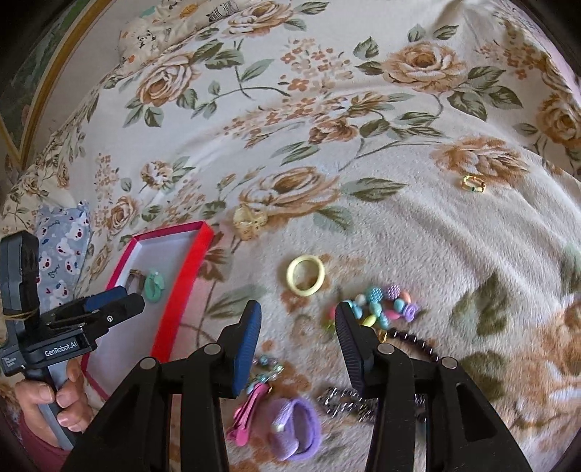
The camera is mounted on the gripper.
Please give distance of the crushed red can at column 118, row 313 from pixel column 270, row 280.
crushed red can not visible
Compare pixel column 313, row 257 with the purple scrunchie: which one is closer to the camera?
the purple scrunchie
